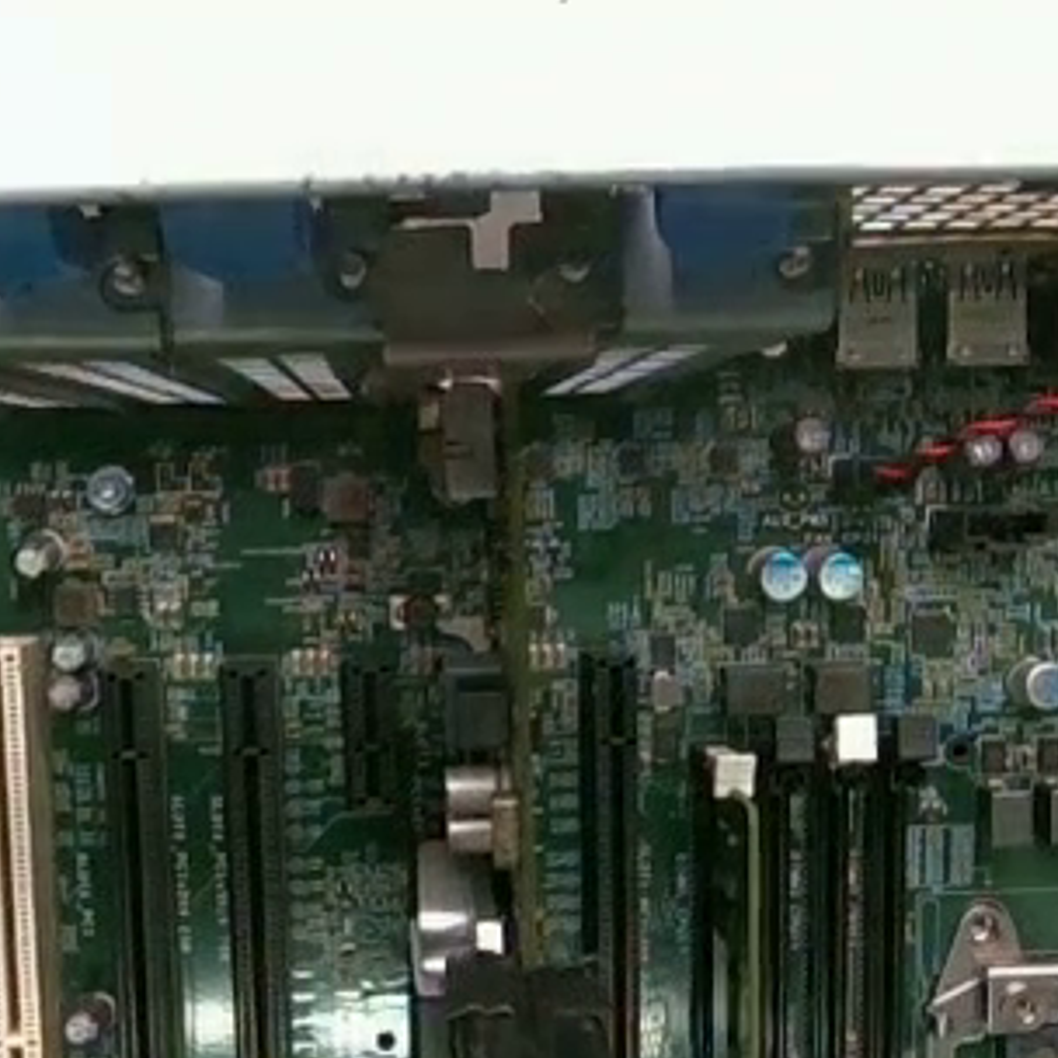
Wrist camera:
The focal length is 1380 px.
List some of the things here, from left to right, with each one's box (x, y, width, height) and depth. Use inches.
blue silver capacitor: [755, 546, 56, 60], 9.1 in
blue silver capacitor: [814, 550, 53, 56], 9.1 in

